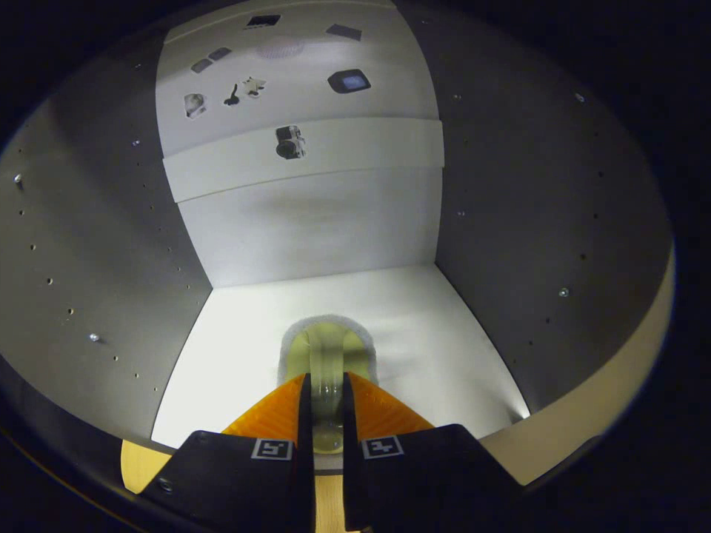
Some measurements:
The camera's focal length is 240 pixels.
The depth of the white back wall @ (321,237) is 30.6 centimeters.
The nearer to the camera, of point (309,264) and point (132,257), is point (132,257).
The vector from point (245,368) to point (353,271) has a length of 20.7 centimeters.
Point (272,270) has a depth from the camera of 32.4 centimeters.
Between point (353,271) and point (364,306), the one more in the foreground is point (364,306).
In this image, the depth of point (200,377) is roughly 19.3 centimeters.
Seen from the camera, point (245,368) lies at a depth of 21.0 centimeters.
